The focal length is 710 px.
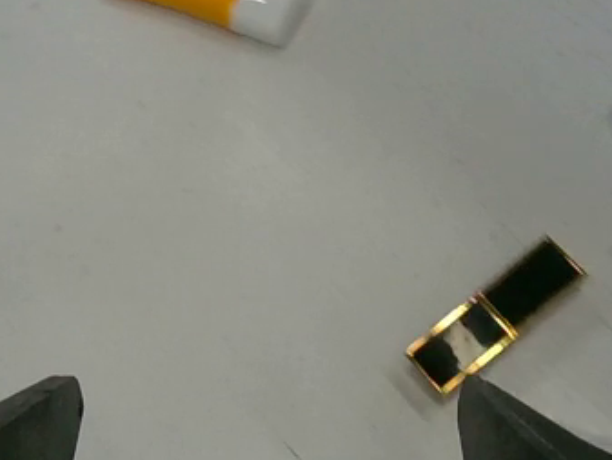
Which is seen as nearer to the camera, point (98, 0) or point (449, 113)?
point (449, 113)

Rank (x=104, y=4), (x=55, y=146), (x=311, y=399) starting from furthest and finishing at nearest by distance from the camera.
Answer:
(x=104, y=4) > (x=55, y=146) > (x=311, y=399)

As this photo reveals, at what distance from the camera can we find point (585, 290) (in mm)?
294

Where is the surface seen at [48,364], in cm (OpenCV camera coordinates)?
(-12.7, 6.6, 34.2)

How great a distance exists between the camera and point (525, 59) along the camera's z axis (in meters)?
0.339

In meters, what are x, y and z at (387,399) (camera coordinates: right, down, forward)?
(0.035, 0.072, 0.296)

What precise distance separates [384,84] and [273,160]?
0.064 meters

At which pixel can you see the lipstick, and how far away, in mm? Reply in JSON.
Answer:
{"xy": [494, 315], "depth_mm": 277}

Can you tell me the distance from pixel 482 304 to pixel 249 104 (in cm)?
16.0

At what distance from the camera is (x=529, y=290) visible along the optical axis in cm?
27.8

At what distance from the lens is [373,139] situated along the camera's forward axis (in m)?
0.343

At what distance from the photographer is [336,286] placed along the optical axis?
320mm

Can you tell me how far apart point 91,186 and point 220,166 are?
71 millimetres

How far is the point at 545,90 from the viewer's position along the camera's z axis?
0.331 m

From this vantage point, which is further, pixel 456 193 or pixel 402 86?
pixel 402 86

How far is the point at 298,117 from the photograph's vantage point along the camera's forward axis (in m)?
0.357

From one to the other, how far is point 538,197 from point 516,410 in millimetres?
210

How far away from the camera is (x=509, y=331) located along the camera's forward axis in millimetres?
274
